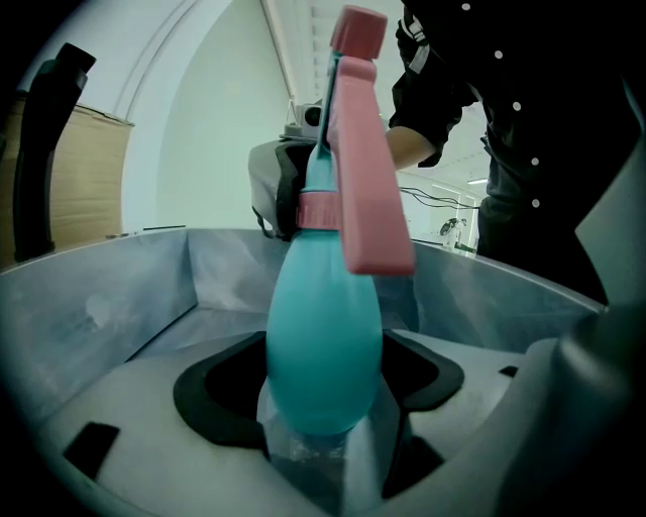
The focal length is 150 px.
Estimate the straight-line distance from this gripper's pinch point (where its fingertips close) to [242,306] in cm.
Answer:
18.2

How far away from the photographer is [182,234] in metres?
0.18

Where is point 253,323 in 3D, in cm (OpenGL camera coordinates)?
(-10.1, -9.9, -20.4)

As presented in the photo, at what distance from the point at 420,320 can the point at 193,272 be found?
0.35 metres

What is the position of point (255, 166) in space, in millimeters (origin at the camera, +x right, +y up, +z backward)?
(-34, 47, -69)

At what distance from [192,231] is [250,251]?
0.11 metres

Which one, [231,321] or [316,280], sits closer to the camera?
[316,280]

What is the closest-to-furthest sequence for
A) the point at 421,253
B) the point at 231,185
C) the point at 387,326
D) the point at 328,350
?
the point at 328,350 < the point at 421,253 < the point at 387,326 < the point at 231,185

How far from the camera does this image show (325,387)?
7.7 cm

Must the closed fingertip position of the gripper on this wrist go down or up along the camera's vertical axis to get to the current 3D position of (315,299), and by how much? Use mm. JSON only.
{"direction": "up", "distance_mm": 30}

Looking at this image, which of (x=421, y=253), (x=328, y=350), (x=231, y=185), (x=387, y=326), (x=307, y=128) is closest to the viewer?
(x=328, y=350)

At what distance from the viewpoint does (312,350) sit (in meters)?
0.08

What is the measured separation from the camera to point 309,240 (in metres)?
0.09

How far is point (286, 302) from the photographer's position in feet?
0.28

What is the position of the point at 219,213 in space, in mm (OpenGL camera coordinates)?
(-542, 228, -700)

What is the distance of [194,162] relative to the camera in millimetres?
450

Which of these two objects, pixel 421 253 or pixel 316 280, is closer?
pixel 316 280

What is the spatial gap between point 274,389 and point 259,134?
1.45m

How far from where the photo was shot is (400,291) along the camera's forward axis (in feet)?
0.71

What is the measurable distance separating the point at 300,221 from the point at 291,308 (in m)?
0.05

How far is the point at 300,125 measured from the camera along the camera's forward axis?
11.3cm

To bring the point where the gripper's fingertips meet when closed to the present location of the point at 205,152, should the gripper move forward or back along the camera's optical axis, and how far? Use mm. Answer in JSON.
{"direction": "forward", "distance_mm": 388}

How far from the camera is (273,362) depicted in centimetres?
8.4

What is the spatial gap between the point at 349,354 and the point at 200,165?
0.81 meters

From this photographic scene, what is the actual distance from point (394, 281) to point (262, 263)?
7.64 inches

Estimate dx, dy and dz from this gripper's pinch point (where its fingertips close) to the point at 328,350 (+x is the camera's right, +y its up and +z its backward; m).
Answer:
(-0.005, 0.001, 0.033)
